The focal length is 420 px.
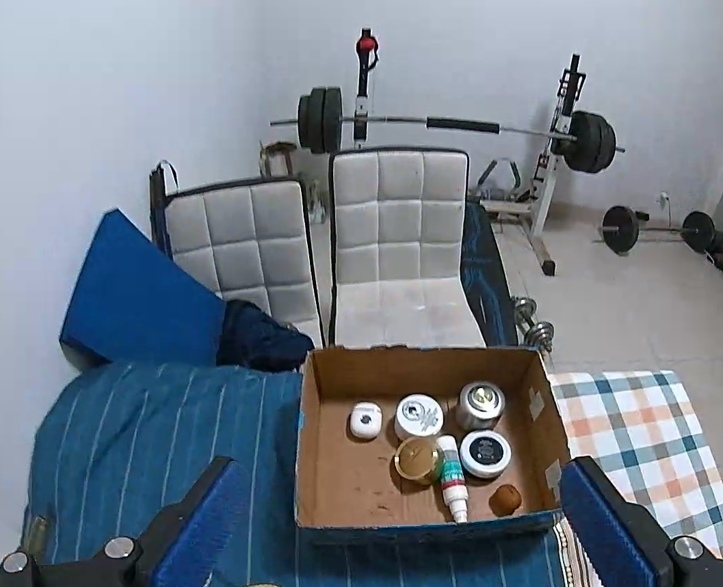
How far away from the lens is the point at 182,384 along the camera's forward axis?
0.635 meters

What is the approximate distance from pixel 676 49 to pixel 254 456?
106.86 inches

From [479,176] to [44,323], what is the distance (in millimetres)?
2161

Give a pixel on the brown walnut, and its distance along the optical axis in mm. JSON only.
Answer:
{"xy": [505, 499], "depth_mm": 486}

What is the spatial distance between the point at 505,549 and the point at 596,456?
0.723 ft

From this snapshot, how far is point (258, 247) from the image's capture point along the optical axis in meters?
1.069

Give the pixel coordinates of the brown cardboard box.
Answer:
[422, 521]

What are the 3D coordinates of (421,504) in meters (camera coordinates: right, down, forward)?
(0.077, 0.283, 0.510)

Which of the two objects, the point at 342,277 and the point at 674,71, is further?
the point at 674,71

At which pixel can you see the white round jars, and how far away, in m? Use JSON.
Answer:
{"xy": [420, 415], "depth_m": 0.576}

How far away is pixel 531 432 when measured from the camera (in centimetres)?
56.6

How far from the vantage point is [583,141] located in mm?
1708

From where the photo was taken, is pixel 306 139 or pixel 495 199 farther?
pixel 495 199

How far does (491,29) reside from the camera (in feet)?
5.547

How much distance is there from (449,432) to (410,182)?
0.769 meters

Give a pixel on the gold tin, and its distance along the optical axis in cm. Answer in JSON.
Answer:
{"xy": [418, 461], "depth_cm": 52.3}

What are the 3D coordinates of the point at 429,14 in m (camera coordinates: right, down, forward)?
(0.279, -1.338, 1.656)

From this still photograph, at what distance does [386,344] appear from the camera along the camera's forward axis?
1.137 meters

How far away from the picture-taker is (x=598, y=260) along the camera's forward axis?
213.5 centimetres

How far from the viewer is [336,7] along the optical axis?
5.374 ft

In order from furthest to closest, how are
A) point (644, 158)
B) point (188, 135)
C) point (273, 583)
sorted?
point (644, 158)
point (188, 135)
point (273, 583)
